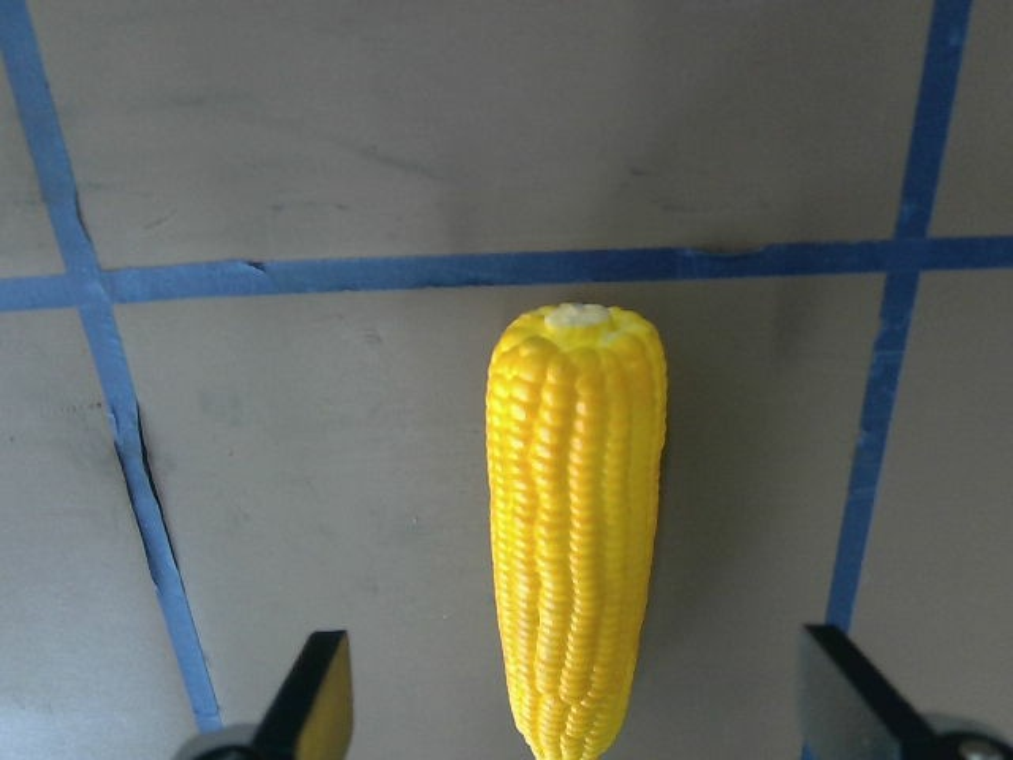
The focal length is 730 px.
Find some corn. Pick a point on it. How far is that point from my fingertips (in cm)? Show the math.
Where the fingertips would meet: pixel (567, 645), depth ≈ 16.0 cm
Corn: pixel (575, 395), depth ≈ 18.0 cm
Forward = object depth - fingertip depth = 18.0 - 16.0 = 2.0 cm
Right of the fingertips ≈ 0.3 cm
Down from the fingertips ≈ -5.4 cm
Straight-line distance = √(forward² + right² + down²) = √(2.0² + 0.3² + (-5.4)²) = 5.8 cm
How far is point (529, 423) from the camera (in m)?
0.185
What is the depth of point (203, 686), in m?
0.278
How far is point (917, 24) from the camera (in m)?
0.187
